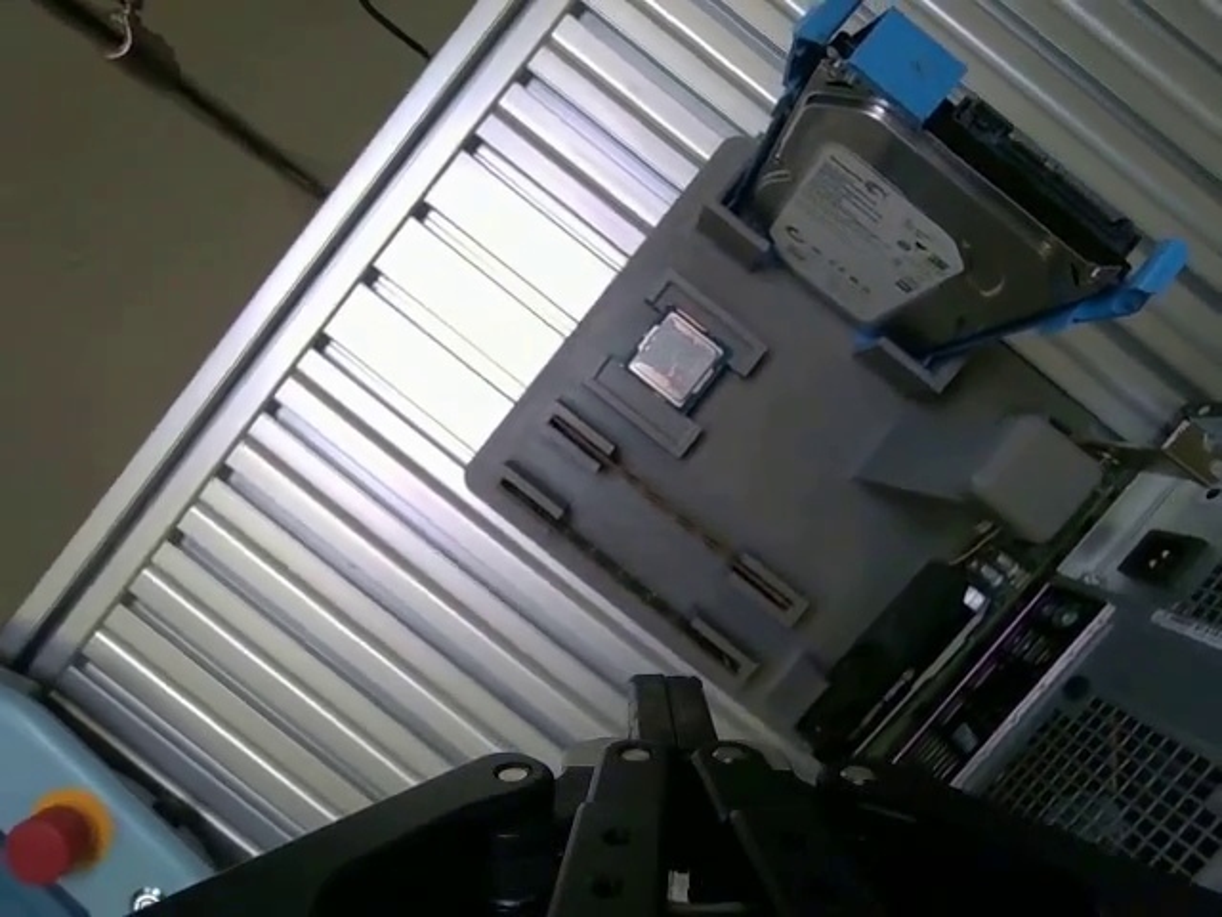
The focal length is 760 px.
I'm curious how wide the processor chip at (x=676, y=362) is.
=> 3.4cm.
